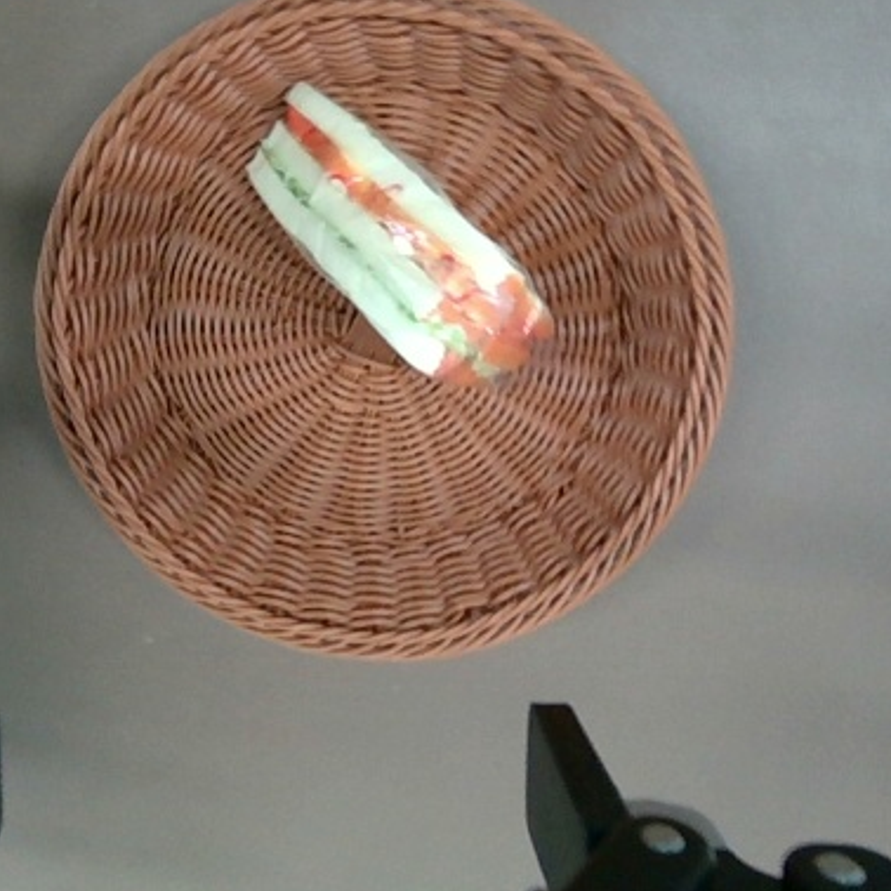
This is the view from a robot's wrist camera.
Prompt: In standard image coordinates, is the x value of the reddish-brown basket seen at 196,491 less than half the image width?
Response: yes

Prompt: When packing a bag, which of the sandwich seen at 397,262 or the reddish-brown basket seen at 196,491 is the less bulky item to fit in?
Response: the sandwich

Prompt: Which border of the frame, left or right, lies furthest from the reddish-brown basket seen at 196,491?
Response: right

